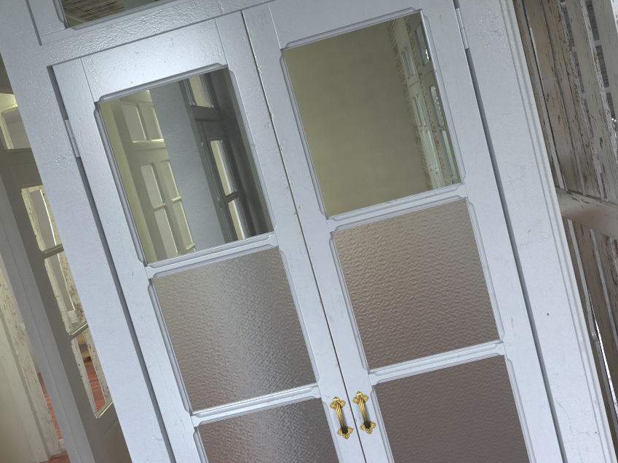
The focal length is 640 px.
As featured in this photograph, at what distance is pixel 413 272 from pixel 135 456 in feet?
3.02

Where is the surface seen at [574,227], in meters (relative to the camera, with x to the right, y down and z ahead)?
(1.00, -0.02, 2.41)

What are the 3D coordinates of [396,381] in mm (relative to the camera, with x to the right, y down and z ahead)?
(235, 403, 1746)

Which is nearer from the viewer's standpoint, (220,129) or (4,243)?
(220,129)

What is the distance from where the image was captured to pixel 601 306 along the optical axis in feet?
7.70

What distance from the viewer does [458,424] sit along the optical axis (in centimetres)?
175

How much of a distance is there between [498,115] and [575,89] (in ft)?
1.94

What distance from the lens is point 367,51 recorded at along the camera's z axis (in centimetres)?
161

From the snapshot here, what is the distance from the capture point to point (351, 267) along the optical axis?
170 centimetres

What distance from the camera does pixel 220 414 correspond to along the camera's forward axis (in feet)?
5.83

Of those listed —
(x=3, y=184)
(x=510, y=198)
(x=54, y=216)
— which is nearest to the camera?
(x=510, y=198)

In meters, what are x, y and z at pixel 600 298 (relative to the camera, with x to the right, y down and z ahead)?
(1.06, 0.24, 2.33)

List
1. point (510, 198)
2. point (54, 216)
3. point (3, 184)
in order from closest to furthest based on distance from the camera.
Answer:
point (510, 198) < point (54, 216) < point (3, 184)

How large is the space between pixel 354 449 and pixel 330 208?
0.66 metres

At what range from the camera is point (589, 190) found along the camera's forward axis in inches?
84.4

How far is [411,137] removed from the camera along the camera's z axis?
164cm

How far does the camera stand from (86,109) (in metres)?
1.67

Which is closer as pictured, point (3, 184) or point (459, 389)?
point (459, 389)

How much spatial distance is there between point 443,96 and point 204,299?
82cm

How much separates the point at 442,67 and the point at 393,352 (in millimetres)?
753

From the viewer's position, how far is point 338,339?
5.64 feet

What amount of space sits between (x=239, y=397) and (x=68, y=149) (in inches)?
31.8

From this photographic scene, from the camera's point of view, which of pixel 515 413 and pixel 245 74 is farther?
pixel 515 413
